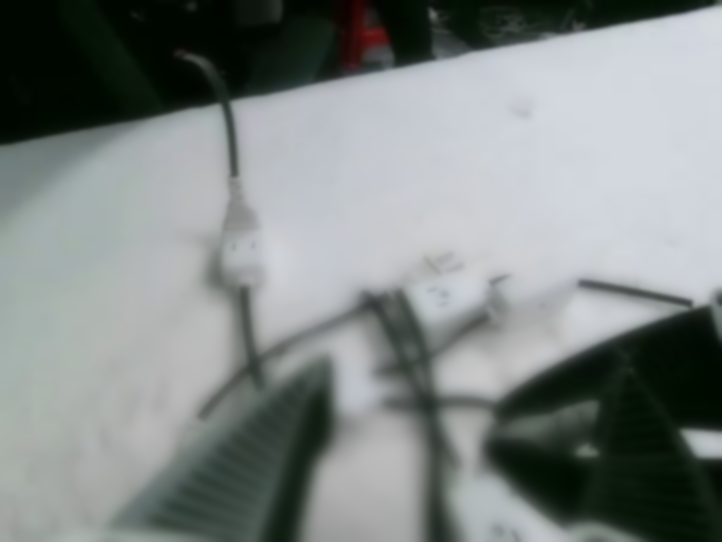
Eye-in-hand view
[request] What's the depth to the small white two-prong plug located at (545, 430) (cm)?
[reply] Around 14.8 cm.
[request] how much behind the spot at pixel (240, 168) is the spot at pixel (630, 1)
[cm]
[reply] The gap is 90.9 cm.
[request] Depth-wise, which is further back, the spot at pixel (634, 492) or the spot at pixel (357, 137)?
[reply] The more distant is the spot at pixel (357, 137).
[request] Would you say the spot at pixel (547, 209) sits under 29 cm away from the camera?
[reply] No
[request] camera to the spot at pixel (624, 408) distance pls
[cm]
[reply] It's roughly 9.9 cm from the lens.
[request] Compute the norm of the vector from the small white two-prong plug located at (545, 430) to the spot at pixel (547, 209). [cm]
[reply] I'd say 27.0 cm.
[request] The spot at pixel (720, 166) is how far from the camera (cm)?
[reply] Somewhere near 42.3 cm.
